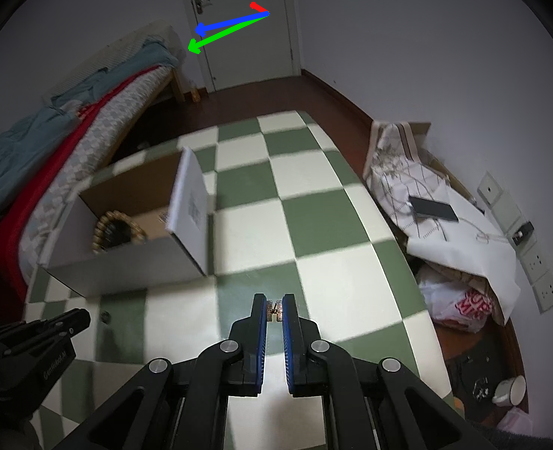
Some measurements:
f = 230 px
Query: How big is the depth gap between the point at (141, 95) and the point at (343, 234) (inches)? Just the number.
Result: 26.8
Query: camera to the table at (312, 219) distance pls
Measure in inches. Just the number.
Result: 9.1
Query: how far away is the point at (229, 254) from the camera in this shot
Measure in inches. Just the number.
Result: 8.4
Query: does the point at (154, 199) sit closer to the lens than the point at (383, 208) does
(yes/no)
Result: Yes.
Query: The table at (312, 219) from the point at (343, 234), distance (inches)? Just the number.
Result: 1.4
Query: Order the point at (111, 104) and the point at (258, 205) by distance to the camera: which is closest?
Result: point at (258, 205)
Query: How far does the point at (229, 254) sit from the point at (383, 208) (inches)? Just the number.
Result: 20.9
